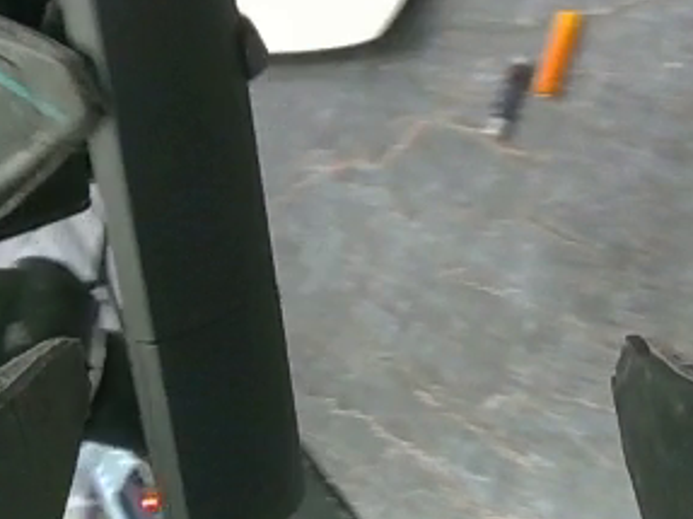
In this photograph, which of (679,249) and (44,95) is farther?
(679,249)

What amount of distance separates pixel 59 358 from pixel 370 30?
16.41 inches

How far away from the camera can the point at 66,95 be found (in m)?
0.173

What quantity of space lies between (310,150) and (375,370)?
0.519 ft

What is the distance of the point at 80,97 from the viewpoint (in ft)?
0.561

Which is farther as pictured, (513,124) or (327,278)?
(327,278)

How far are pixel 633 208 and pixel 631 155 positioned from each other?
0.025 m

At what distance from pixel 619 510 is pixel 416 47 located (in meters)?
0.283

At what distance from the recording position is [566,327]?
397mm

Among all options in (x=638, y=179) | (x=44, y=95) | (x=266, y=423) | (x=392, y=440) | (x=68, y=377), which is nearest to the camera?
(x=68, y=377)

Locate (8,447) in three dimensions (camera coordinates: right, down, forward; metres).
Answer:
(-0.042, 0.023, 0.118)

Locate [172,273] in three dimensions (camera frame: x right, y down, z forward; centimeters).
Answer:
(-3.4, 0.3, 18.8)

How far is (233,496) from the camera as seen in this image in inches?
8.09

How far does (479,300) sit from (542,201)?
5.4cm

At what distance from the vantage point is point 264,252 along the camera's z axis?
0.665 ft

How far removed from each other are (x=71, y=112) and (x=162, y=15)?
0.025m

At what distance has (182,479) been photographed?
197mm

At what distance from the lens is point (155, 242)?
0.185 meters

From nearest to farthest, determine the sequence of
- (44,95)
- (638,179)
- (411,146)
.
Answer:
(44,95), (638,179), (411,146)

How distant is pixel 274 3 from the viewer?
618 mm

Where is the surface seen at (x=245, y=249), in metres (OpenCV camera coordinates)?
(-0.021, -0.002, 0.197)

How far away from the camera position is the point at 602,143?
0.416 metres

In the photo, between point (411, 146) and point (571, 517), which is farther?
point (411, 146)
